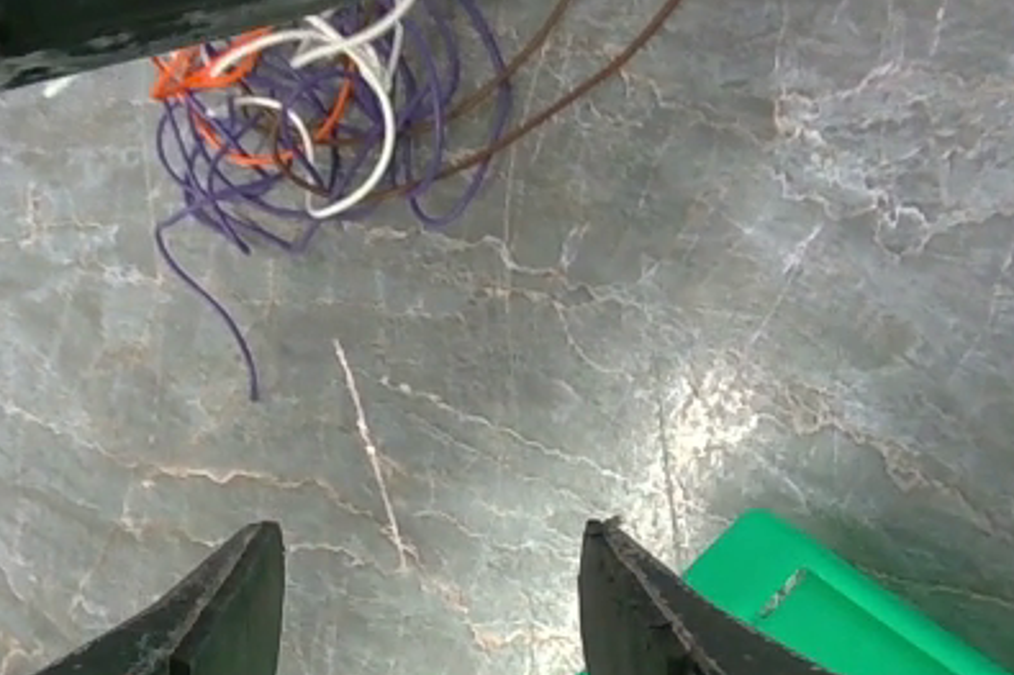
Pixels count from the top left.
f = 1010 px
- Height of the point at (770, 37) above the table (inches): 0
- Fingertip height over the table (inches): 4
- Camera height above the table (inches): 9
